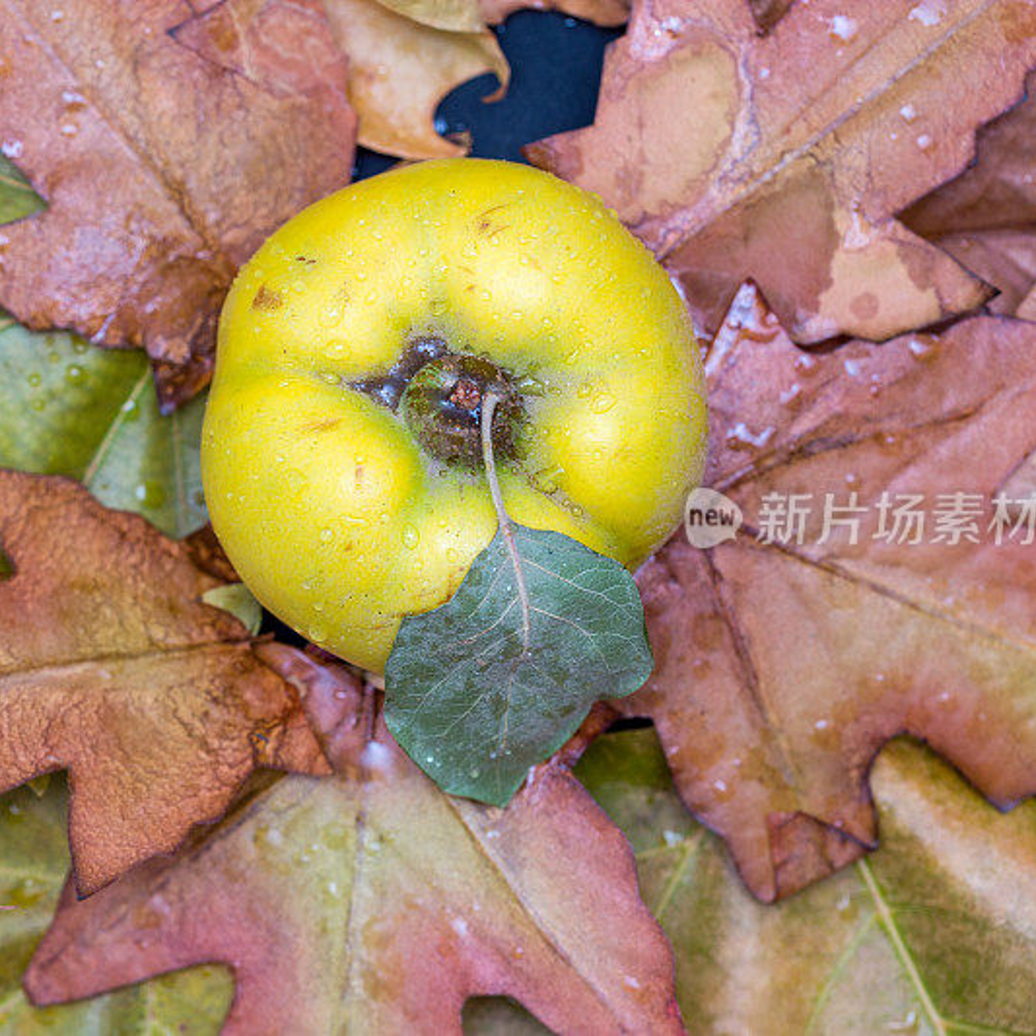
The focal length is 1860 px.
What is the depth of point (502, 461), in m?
0.311
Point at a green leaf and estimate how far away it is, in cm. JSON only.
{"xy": [514, 661], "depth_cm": 32.0}
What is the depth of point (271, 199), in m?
0.350
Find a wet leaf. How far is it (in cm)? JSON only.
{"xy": [47, 679], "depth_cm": 34.0}
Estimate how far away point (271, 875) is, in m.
0.351
